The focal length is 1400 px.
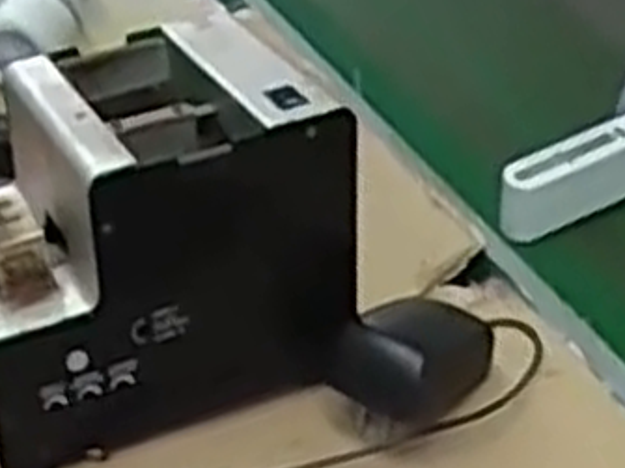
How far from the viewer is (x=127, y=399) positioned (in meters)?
0.642

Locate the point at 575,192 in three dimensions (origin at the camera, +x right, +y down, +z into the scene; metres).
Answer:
(0.149, -0.024, 0.830)

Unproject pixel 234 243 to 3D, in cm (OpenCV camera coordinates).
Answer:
(-3.5, 0.4, 62.9)

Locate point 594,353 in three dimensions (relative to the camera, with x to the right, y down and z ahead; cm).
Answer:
(13.7, 5.9, 71.3)

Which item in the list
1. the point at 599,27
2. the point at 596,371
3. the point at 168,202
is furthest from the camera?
the point at 599,27

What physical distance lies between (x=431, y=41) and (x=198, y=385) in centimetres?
81.3

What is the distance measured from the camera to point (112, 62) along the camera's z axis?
0.706m

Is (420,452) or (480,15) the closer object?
(420,452)

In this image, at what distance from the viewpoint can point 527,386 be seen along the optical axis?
2.251ft

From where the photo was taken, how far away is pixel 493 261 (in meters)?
0.758

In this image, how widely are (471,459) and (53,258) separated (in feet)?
0.702

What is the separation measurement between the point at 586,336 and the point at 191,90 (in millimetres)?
234

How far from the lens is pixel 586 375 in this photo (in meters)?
0.691

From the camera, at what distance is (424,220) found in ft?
2.572

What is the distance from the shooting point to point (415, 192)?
0.797 m

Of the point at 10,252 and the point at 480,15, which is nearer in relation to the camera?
the point at 10,252

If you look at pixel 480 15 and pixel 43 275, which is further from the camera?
pixel 480 15

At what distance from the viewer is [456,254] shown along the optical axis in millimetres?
784

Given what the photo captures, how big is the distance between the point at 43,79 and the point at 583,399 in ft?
0.974

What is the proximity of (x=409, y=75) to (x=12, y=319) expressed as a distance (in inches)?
33.29

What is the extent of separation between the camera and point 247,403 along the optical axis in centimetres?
67.3

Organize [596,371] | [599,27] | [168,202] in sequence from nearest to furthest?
[168,202] < [596,371] < [599,27]

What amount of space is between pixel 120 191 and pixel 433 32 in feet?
2.819
